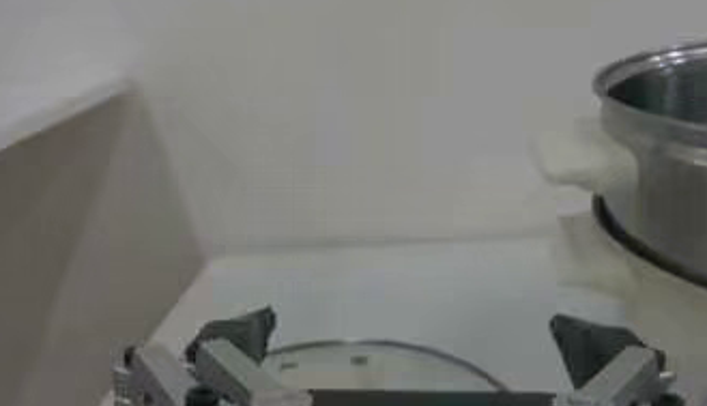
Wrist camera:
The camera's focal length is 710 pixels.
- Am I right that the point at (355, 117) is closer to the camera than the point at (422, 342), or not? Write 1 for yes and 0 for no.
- 0
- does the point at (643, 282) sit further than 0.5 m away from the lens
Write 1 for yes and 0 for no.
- 0
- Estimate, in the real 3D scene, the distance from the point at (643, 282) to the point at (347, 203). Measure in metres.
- 0.440 m
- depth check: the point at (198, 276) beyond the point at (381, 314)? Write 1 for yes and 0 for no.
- 1
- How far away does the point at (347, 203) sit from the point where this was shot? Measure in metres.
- 0.770 m
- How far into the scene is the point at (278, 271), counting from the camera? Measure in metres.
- 0.738 m
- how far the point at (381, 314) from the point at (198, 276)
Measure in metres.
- 0.224 m
